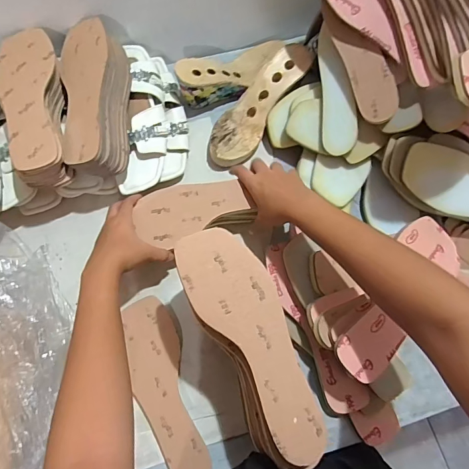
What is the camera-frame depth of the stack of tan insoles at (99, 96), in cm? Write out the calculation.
Opposite edges: (93, 16), (100, 175)
Real size across the view ≈ 23.3 cm
Size in pixels = √((100 - 93)² + (175 - 16)²) = 159 px
Focal length ≈ 370 px
Depth = focal length × real size / size in pixels = 370 × 23.3 / 159 = 54.2 cm
